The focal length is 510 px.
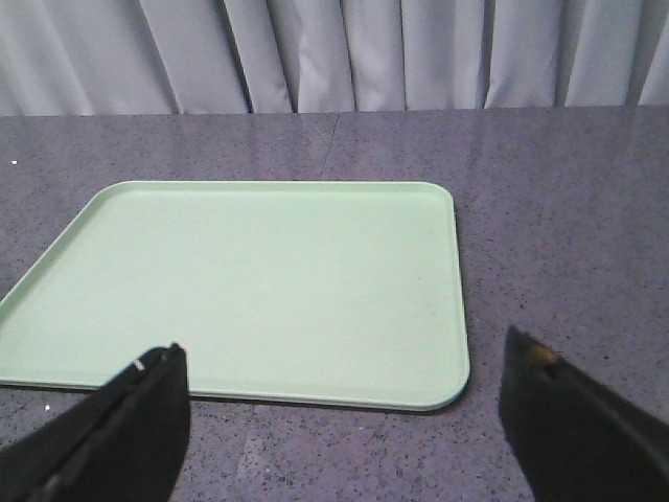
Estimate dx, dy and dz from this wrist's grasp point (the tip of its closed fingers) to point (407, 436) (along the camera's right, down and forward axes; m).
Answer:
(0.044, 0.091, 0.205)

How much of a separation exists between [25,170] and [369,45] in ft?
1.509

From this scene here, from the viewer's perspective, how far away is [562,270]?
0.428 metres

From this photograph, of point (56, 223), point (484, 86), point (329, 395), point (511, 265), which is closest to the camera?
point (329, 395)

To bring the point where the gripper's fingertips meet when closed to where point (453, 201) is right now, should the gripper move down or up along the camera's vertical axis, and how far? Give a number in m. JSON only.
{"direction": "up", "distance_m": 0.068}

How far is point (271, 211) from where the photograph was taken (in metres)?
0.516

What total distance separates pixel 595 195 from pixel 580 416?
1.593 feet

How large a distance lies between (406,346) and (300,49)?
46.0 centimetres

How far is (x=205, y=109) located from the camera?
2.438 feet

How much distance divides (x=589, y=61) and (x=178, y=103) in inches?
21.44

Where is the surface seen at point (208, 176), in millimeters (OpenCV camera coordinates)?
(-143, -73, 599)

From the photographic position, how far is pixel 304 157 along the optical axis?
0.619 m

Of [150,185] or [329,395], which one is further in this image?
[150,185]

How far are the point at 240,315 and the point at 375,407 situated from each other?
13.5 cm

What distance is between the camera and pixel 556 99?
2.214 ft

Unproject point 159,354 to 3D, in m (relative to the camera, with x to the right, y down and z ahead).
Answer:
(-0.036, 0.024, 0.107)

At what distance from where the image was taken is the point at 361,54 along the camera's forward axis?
0.673 m

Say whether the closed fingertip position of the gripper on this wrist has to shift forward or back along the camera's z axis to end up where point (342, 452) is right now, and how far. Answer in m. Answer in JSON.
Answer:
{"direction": "forward", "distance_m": 0.200}

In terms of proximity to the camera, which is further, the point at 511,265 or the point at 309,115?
the point at 309,115

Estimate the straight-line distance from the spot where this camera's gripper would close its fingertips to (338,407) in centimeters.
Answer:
23.8

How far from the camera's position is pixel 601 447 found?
76mm

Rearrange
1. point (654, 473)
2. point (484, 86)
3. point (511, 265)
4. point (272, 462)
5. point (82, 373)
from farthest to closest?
point (484, 86), point (511, 265), point (82, 373), point (272, 462), point (654, 473)

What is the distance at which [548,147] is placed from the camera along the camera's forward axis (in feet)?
1.935

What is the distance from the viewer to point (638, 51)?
2.035 ft

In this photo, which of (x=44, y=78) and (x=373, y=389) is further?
(x=44, y=78)

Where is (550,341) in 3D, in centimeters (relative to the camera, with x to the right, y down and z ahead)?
(15.7, 7.3, 37.1)

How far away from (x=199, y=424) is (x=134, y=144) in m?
0.456
